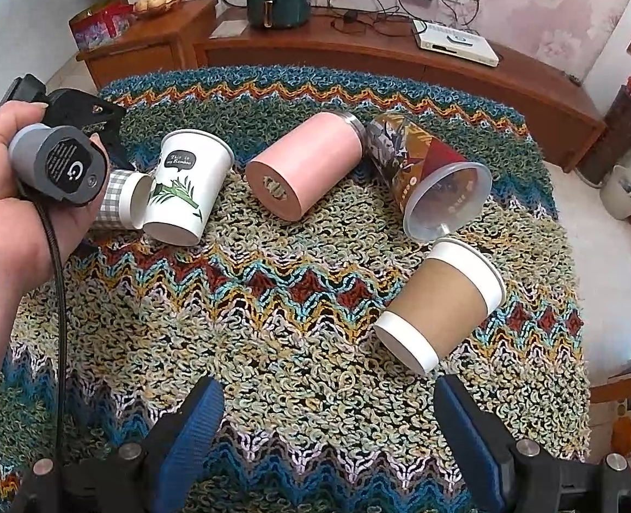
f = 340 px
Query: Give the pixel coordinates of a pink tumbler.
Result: <302, 174>
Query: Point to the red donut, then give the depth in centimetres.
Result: not found
